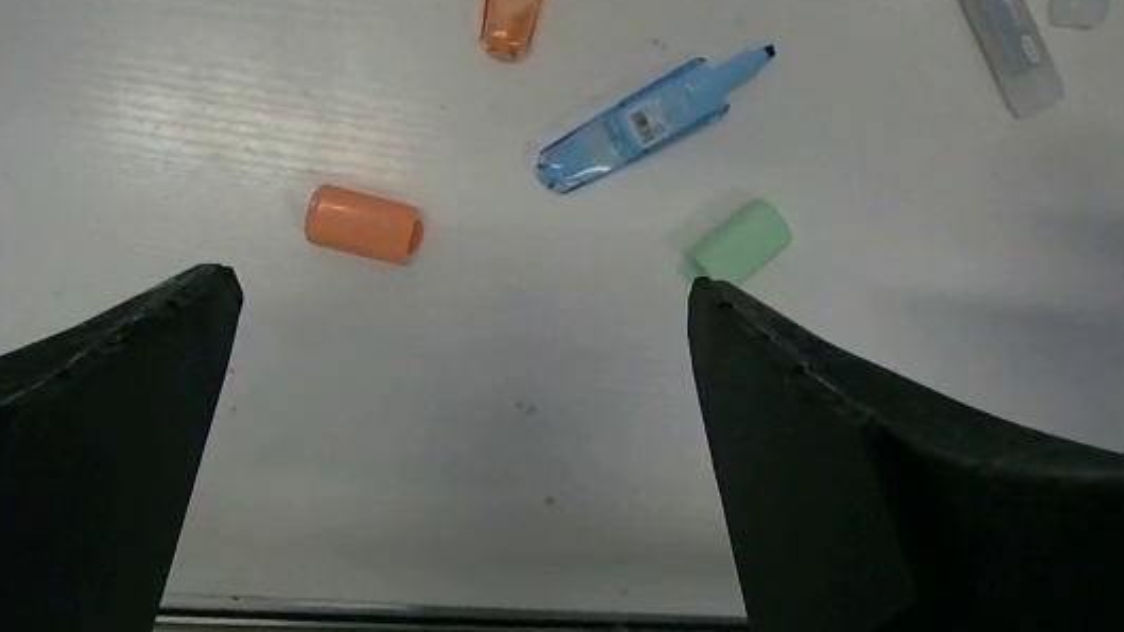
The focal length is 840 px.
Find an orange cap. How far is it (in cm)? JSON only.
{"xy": [352, 222], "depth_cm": 31.6}
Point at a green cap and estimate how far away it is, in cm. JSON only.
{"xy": [754, 237], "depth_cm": 34.1}
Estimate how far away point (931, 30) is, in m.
0.368
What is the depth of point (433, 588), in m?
0.337
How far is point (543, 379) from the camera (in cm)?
34.3
